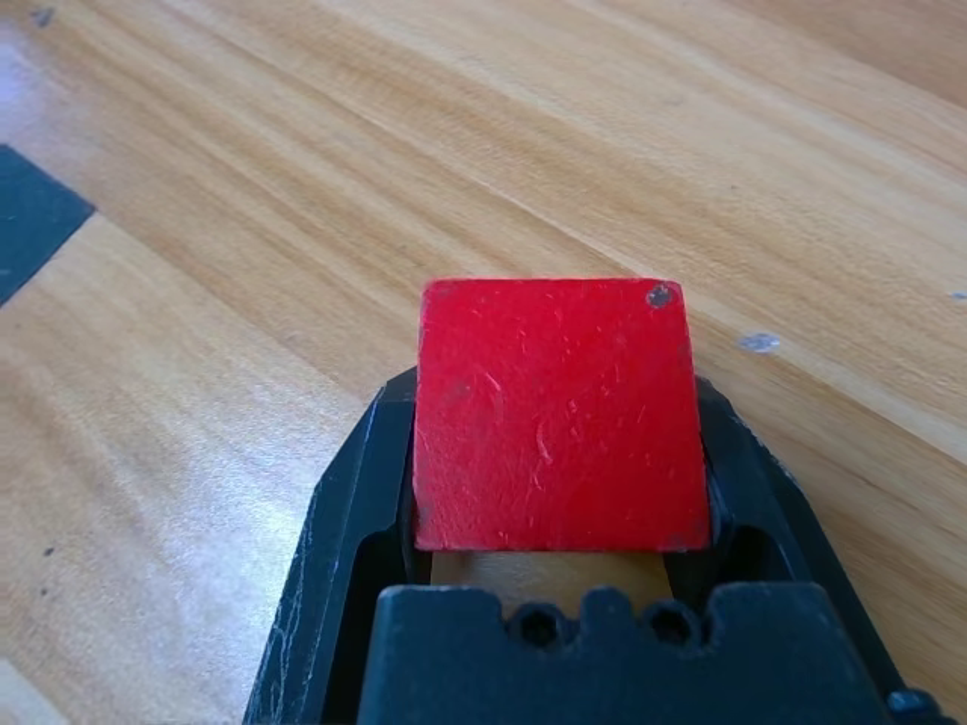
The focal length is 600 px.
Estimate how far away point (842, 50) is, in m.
0.154
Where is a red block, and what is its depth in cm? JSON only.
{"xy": [561, 411], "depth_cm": 9.0}
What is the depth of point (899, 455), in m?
0.122
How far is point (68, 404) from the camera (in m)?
0.139
